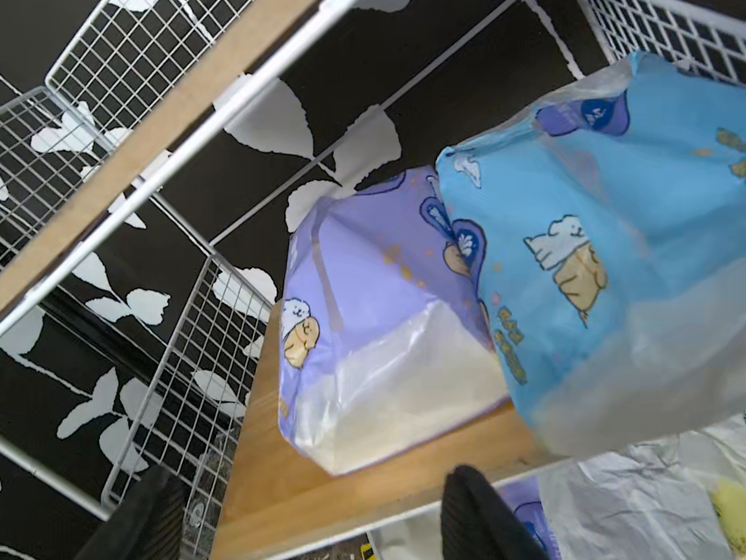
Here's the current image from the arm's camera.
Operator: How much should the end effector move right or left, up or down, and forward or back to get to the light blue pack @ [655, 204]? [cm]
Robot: right 10.0 / up 3.2 / forward 5.9
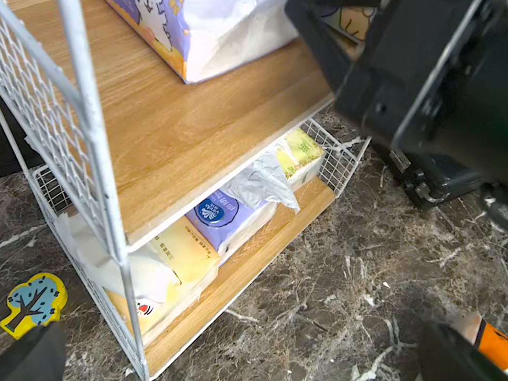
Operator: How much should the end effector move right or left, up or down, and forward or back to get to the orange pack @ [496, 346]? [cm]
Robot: right 22.0 / down 20.4 / forward 13.9
